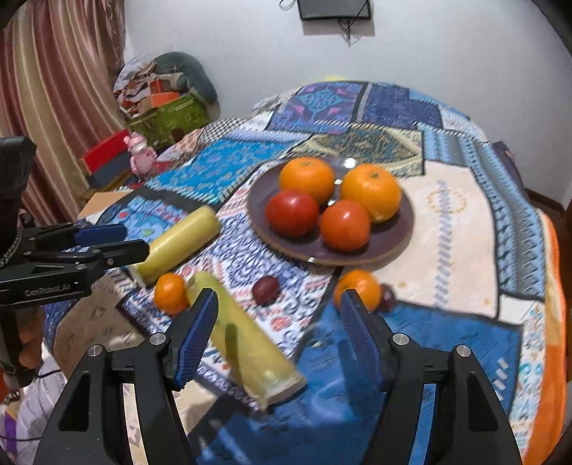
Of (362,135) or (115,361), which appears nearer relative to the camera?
(115,361)

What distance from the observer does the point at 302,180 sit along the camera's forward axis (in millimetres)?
241

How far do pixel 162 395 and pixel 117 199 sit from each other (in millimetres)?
763

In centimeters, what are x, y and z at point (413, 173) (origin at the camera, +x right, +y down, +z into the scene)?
(20.7, -9.6, 32.2)

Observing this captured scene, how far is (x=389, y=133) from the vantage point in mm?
417

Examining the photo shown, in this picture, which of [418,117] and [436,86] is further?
[436,86]

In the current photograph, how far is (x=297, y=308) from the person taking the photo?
182mm

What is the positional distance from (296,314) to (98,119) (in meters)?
1.885

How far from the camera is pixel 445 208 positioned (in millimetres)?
229

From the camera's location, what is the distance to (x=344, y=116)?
481 millimetres

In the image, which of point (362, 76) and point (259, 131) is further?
point (362, 76)

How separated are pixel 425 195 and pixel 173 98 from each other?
1632 millimetres

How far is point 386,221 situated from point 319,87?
1.677 feet

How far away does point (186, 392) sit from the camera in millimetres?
123

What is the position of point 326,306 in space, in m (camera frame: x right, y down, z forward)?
(0.034, 0.061, 0.183)

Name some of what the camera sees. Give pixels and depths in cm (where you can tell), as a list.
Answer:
- curtain [41,84]
- dark round plate [399,235]: 21.6 cm
- pink toy [138,155]: 82.6 cm

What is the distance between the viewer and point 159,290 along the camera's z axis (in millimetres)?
163

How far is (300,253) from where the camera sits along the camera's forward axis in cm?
20.9
